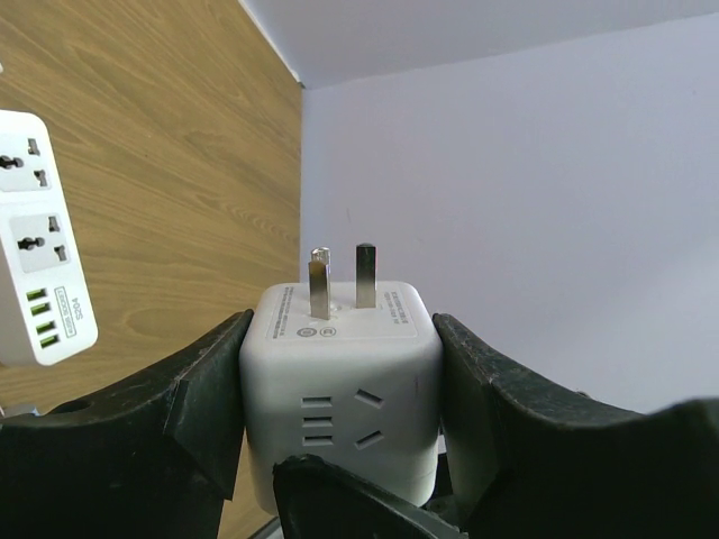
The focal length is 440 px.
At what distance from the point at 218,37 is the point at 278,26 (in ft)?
0.564

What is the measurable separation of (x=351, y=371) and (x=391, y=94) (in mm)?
766

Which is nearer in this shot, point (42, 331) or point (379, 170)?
point (42, 331)

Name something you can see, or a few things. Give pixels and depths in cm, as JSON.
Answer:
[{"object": "white cube plug", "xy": [343, 381], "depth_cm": 11.2}]

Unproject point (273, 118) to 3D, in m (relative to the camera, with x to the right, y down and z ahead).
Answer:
(-0.138, -0.245, 0.681)

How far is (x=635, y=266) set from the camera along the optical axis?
0.632 metres

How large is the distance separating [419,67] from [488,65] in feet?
0.389

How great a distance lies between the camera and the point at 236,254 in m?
0.555

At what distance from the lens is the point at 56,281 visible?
284mm

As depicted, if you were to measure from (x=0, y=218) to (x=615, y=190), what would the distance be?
2.374ft

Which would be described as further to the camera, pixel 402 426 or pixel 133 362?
pixel 133 362

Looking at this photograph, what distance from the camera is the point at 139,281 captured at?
394 millimetres

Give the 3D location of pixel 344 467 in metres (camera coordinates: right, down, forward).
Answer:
(-0.005, 0.052, 0.119)

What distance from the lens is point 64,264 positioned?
29.0 cm

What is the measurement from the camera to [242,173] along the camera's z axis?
1.900 feet

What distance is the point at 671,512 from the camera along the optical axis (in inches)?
1.58

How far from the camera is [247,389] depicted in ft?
0.377

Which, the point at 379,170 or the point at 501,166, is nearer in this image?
the point at 501,166
